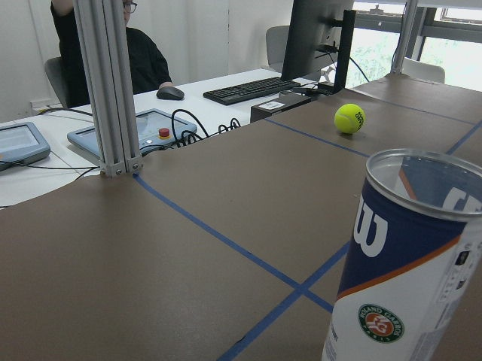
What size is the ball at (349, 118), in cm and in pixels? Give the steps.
True size ≈ 6.6 cm
Opposite edges: (334, 118), (364, 118)
Size in pixels = 364 - 334 = 30 px
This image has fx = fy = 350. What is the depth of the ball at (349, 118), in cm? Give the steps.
Distance = focal length × true size / size in pixels = 350 × 6.6 / 30 = 77.0 cm
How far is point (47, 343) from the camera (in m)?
0.331
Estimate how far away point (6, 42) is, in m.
2.019
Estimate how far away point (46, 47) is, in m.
2.143
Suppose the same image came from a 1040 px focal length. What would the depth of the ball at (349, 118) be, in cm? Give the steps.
Distance = focal length × true size / size in pixels = 1040 × 6.6 / 30 = 228.8 cm
